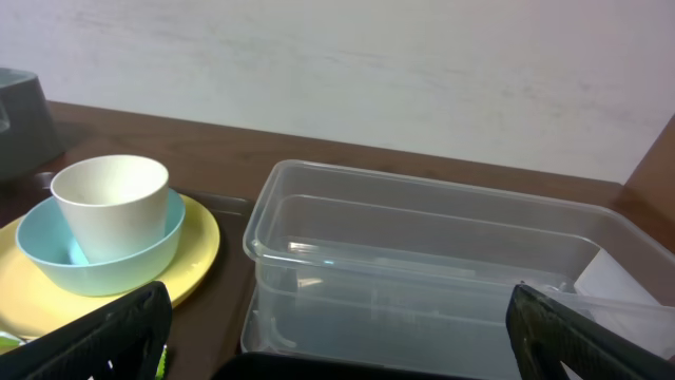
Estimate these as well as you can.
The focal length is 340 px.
Does the small white cup appear on the left or right relative to the tool tip?
left

In the left-right direction, how far is the plate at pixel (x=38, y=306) from the fingers? [cm] No need to be exact.
left: 22

How far away from the viewer does the plate sit? [cm] No need to be exact.
25

Left of the end effector or right of it, where's the pale blue bowl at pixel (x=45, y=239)?
left

how far do I still have to push forward to be even with the pale blue bowl
[cm] No need to be exact.
15

How deep is the small white cup relative to the fingertips, in the gripper's pointing direction? [cm] No need to be exact.
18

